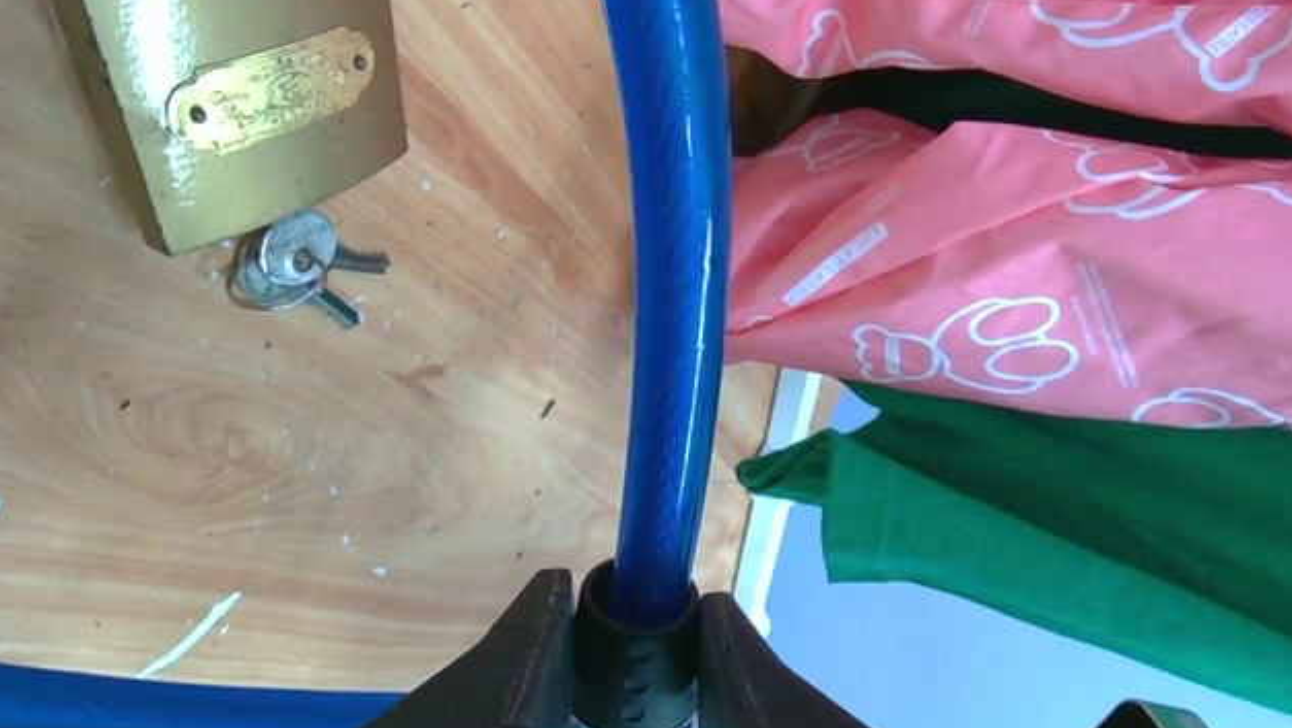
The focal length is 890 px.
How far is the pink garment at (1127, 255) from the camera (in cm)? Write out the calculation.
Real size: about 8.0 cm
Endpoints: (1102, 417), (1144, 148)
Apparent size = sqrt((1144 - 1102)^2 + (417 - 148)^2) = 272 px
Distance from the camera = focal length * real size / apparent size = 890 * 8.0 / 272 = 26.2 cm
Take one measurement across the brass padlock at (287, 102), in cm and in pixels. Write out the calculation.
Real size: about 6.5 cm
Endpoints: (99, 124), (400, 89)
Apparent size = sqrt((400 - 99)^2 + (124 - 89)^2) = 303 px
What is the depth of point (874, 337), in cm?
28.3
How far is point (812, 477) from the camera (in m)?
0.307
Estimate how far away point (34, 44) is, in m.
0.152
